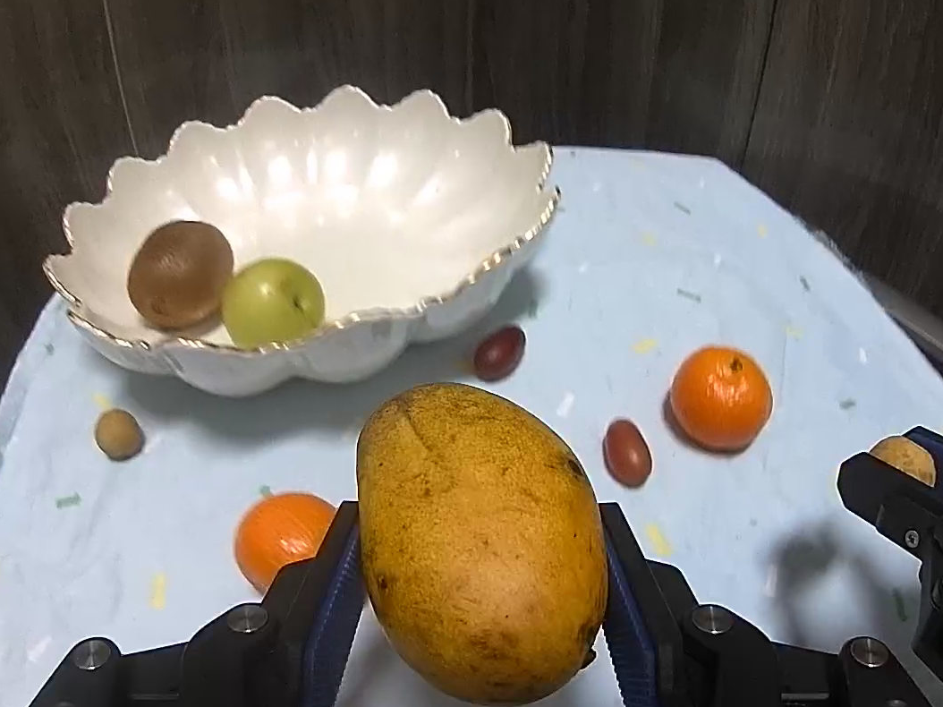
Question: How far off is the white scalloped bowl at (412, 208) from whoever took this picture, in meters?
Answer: 0.358 m

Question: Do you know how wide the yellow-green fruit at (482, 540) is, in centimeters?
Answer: 4.4 cm

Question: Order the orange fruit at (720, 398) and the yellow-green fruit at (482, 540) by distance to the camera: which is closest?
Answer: the yellow-green fruit

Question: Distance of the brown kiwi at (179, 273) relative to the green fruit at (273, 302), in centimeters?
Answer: 6.2 cm

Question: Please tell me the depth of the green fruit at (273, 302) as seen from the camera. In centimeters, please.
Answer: 22.5 cm

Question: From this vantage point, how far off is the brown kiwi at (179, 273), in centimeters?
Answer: 23.8 cm

